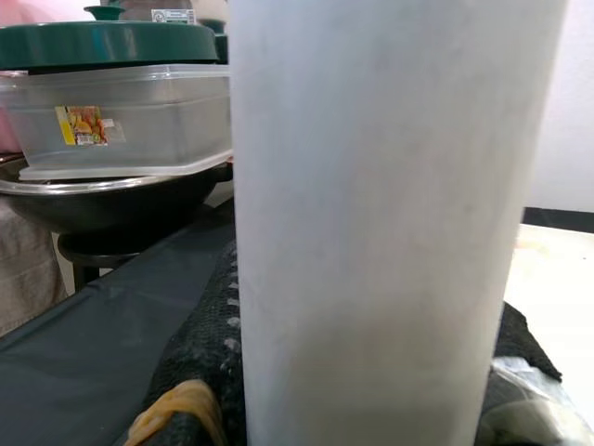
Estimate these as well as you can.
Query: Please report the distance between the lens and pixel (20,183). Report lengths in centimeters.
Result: 48.7 cm
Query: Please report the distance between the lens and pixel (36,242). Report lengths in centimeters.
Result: 60.8 cm
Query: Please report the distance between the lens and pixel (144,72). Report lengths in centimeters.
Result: 47.8 cm
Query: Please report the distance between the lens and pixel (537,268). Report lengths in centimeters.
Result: 35.2 cm
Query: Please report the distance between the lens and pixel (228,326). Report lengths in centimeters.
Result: 6.3 cm
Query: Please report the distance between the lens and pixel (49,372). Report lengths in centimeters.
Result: 26.2 cm
